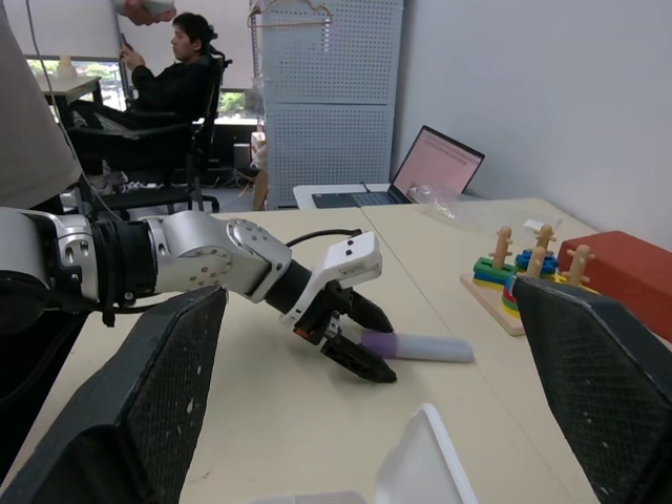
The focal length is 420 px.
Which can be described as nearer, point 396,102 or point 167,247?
point 167,247

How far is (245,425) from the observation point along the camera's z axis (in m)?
0.334

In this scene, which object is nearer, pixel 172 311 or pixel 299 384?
pixel 172 311

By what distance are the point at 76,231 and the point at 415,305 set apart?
368 mm

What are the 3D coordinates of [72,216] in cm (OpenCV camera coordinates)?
(-17.9, -2.4, 28.6)

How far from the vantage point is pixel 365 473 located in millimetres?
302

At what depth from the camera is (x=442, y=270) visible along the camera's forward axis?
1.932 ft

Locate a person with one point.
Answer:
(177, 64)

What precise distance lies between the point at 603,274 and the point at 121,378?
2.010 feet

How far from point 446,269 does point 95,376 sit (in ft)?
1.859

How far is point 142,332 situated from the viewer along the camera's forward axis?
0.239 ft

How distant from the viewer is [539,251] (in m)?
0.466

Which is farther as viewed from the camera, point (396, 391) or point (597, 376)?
point (396, 391)

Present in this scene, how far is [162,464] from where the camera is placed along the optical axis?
2.61 inches

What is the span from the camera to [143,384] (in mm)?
62

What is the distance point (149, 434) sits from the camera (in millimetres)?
63

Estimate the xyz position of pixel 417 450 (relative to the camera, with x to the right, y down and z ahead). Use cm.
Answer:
(5.1, 11.7, 24.2)

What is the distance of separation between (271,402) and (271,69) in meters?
1.325
